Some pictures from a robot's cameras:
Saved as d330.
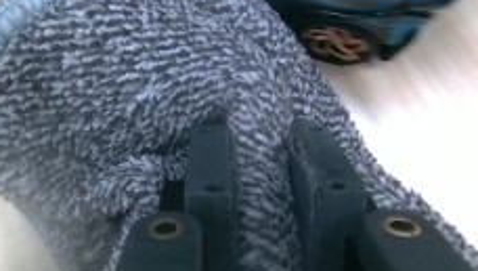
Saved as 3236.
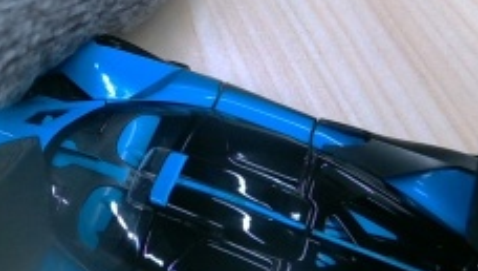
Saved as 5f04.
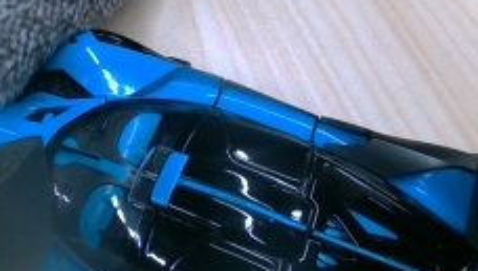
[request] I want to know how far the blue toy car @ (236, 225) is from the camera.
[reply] 0.086 m
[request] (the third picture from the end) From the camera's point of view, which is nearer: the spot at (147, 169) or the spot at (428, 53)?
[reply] The spot at (147, 169)
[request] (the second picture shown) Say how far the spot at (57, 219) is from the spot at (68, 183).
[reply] 0.008 m
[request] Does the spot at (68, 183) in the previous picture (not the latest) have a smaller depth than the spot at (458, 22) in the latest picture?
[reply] Yes
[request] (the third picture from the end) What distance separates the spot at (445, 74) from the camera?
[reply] 0.127 m
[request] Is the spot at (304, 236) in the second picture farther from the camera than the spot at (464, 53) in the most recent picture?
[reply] No
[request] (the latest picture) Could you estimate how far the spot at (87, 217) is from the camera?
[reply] 0.096 m
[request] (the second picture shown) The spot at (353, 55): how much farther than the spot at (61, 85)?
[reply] 0.033 m
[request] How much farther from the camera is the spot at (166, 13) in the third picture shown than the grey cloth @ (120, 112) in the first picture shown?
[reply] 0.070 m
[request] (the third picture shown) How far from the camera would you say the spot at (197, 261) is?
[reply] 0.086 m
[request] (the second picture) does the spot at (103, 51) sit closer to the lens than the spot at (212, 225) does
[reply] No
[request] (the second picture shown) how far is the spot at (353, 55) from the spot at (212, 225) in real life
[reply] 0.086 m
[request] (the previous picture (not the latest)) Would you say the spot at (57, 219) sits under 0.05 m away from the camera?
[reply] No
